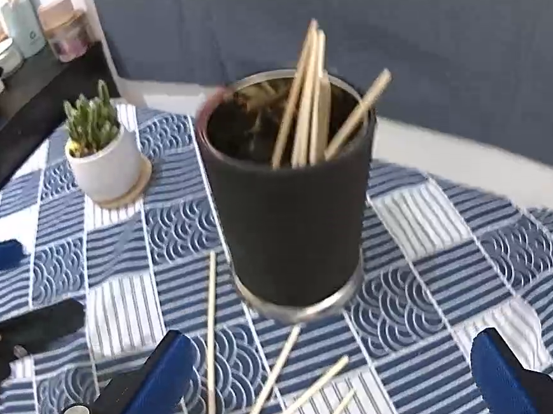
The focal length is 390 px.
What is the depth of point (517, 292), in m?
0.33
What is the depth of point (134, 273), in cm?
34.0
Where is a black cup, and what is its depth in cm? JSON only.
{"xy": [290, 224], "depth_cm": 22.7}
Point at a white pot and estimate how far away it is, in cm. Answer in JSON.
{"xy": [110, 172], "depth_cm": 35.4}
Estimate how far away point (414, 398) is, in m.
0.28
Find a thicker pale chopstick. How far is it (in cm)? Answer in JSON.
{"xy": [290, 341], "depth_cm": 30.2}
